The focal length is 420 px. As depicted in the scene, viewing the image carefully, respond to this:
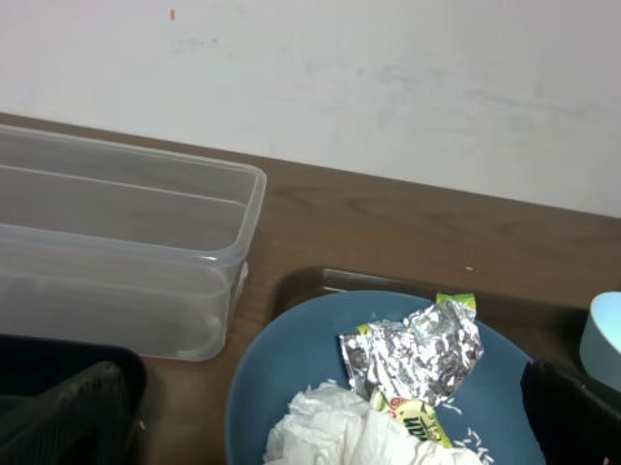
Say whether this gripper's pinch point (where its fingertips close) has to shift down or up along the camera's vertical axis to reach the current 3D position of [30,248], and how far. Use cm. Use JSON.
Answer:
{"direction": "up", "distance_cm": 2.5}

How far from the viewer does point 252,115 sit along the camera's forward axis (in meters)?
0.572

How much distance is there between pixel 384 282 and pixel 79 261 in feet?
0.820

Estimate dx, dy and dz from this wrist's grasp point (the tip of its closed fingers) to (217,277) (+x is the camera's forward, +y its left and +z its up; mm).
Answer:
(150, 56, 8)

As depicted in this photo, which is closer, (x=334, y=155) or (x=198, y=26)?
(x=198, y=26)

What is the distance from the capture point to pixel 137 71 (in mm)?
550

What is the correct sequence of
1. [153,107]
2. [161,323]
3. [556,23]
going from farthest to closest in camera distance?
[153,107] > [556,23] > [161,323]

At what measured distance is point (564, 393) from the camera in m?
0.079

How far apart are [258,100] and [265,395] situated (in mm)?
417

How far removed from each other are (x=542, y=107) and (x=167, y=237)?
0.498 meters

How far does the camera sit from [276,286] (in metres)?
0.361

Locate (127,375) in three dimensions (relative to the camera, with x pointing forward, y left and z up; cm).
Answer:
(24.1, 10.4, -8.1)

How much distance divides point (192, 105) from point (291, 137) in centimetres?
13.9

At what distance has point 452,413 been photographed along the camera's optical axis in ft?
0.904

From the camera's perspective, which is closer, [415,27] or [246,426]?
[246,426]

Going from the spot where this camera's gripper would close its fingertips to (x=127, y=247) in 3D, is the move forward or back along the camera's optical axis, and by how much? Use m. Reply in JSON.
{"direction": "forward", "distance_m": 0.137}

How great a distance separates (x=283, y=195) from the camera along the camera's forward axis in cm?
51.6

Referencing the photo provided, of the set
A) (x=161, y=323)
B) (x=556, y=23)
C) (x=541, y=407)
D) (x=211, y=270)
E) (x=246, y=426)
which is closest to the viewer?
(x=541, y=407)

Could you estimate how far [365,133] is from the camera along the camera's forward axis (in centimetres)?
57.6

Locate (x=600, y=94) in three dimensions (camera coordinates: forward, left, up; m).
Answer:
(0.534, -0.382, 0.181)

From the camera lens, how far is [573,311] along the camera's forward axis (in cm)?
38.7

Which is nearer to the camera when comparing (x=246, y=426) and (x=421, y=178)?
(x=246, y=426)

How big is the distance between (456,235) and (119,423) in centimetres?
46.0

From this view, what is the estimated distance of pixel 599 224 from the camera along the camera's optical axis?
0.596 m

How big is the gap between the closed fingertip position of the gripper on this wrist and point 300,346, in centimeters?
19.0

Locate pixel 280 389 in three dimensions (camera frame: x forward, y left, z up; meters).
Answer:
(0.261, 0.019, -0.098)

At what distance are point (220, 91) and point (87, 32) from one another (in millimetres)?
173
